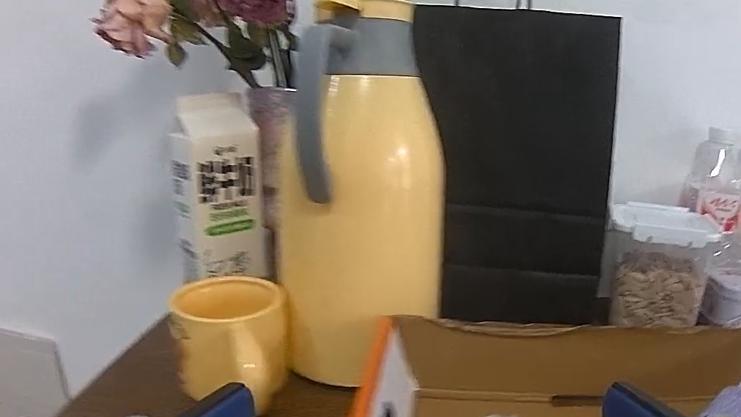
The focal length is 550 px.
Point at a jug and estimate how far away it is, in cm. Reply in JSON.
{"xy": [361, 167], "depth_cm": 39.4}
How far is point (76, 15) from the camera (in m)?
0.613
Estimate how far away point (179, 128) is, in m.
0.480
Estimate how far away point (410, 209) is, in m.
0.421
